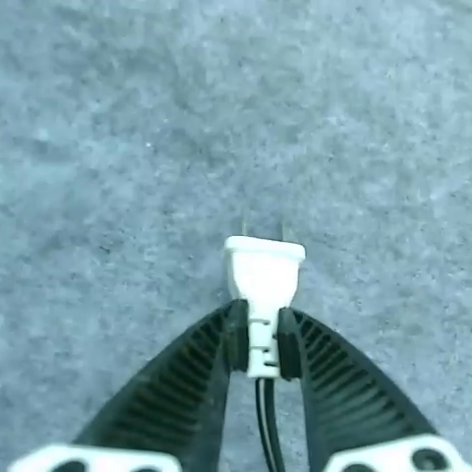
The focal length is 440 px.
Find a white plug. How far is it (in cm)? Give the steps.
Position in the image: (264, 265)
Opposite edges: (247, 374), (266, 239)
Size in the image = √((266 − 247)² + (374 − 239)²) = 136 px
Actual size ≈ 3.9 cm
Distance = focal length × actual size ÷ size in the image = 440 × 3.9 ÷ 136 = 12.6 cm
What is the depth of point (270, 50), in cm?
14.3
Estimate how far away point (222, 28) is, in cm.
14.1
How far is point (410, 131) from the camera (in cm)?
15.0
